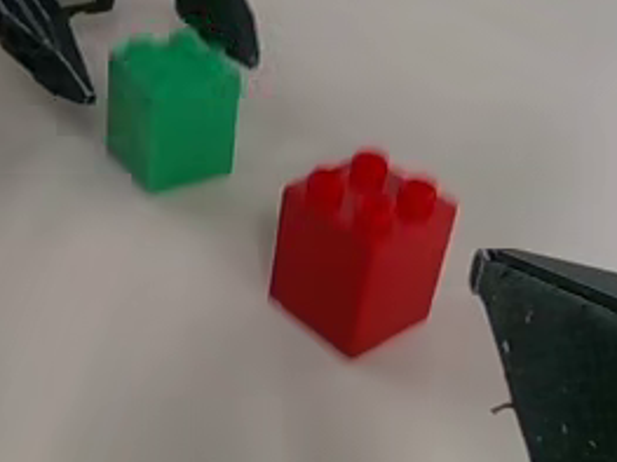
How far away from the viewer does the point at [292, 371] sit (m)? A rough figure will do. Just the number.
0.23

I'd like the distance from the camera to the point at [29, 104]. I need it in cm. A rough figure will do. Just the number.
33

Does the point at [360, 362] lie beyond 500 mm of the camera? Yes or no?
No

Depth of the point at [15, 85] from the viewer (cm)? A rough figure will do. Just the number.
34

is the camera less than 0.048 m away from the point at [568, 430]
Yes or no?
No

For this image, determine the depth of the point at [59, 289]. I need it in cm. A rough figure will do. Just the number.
25

